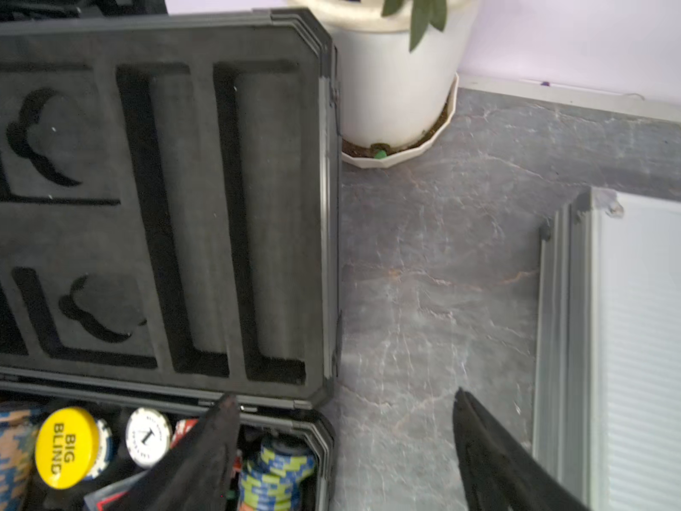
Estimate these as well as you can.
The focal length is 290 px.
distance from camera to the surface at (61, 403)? 229mm.
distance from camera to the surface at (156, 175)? 171mm.
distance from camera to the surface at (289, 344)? 201mm.
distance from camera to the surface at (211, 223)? 166mm.
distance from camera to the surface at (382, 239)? 268mm.
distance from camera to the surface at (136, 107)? 156mm.
